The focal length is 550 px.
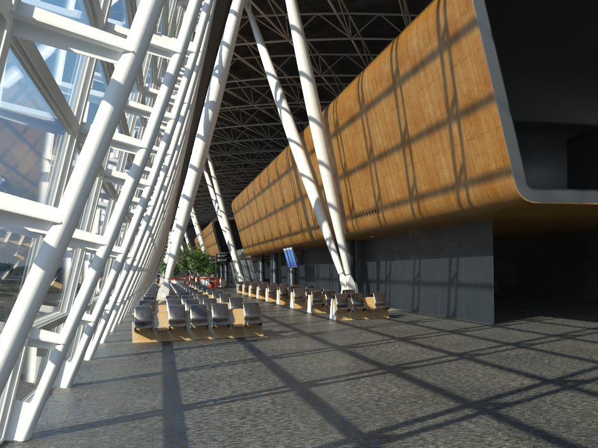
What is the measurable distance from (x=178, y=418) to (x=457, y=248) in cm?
1334

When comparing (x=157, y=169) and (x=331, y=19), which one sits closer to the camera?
(x=157, y=169)

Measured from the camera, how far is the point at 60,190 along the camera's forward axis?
5.91 meters

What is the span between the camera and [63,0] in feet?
15.3

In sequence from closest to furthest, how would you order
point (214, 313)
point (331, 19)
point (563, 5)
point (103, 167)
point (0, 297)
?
point (0, 297)
point (103, 167)
point (214, 313)
point (563, 5)
point (331, 19)

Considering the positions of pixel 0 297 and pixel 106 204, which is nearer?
pixel 0 297

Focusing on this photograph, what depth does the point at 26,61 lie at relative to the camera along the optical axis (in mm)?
4020

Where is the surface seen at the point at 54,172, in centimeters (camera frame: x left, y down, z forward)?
(245, -51, 564)

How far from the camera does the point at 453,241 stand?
59.3ft

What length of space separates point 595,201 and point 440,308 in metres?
7.35

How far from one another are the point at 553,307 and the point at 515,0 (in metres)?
12.3

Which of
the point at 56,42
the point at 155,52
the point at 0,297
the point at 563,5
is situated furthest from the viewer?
the point at 563,5

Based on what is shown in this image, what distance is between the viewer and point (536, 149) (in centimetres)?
2175

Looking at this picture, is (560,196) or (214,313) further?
(214,313)

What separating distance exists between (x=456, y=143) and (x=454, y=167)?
2.08ft

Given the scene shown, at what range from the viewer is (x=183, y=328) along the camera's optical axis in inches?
541

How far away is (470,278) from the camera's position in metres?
17.1

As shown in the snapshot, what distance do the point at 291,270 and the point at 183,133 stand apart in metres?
24.4

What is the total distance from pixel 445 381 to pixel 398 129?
10004mm

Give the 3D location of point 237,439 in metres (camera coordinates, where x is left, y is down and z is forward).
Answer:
(0.62, 2.18, 5.43)

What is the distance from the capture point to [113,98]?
11.3 ft

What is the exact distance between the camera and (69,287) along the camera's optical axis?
8.17 meters

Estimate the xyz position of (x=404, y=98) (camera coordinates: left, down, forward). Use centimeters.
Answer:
(-294, -346, 1584)
